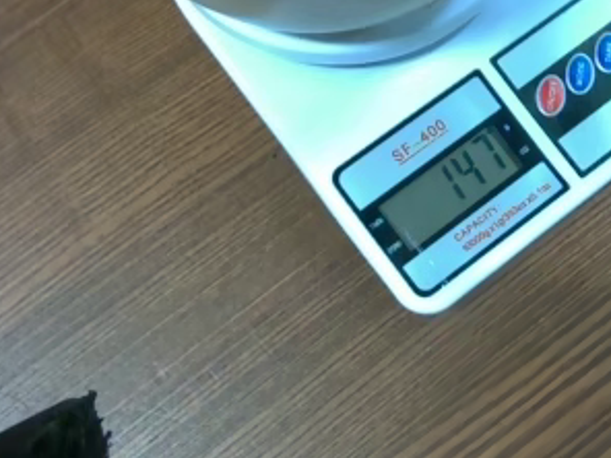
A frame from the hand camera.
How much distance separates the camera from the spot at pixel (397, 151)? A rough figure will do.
about 24 cm
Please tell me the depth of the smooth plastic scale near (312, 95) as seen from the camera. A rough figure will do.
about 25 cm
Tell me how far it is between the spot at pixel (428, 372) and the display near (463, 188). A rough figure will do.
about 7 cm
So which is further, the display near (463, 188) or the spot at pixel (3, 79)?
the spot at pixel (3, 79)
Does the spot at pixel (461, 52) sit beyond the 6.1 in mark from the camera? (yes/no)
yes
